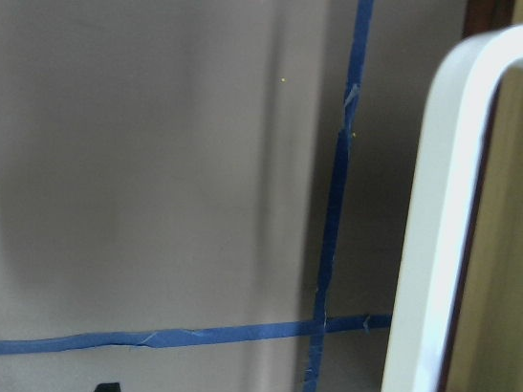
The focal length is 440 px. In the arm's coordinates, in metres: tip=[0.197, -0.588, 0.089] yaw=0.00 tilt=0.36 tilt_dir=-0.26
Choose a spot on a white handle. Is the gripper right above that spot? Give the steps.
White handle: pixel (427, 248)
Spot straight below the gripper: (184, 302)
Error right in the picture ≈ 0.038 m
Error up in the picture ≈ 0.057 m
Picture right, in the arm's axes = (cos(yaw), sin(yaw)) = (cos(0.00), sin(0.00)) = (1.000, 0.000)
Picture up, in the arm's axes = (-sin(yaw), cos(yaw)) = (0.000, 1.000)
Move = error right × picture right + error up × picture up = 0.038 × (1.000, 0.000) + 0.057 × (0.000, 1.000) = (0.038, 0.057) m
Target = tip + move = (0.197, -0.588) + (0.038, 0.057) = (0.235, -0.531) m
Length of the move = √(0.038² + 0.057²) = 0.069 m
Lined up (within 0.02 m)? 0.069 ≥ 0.02, so no
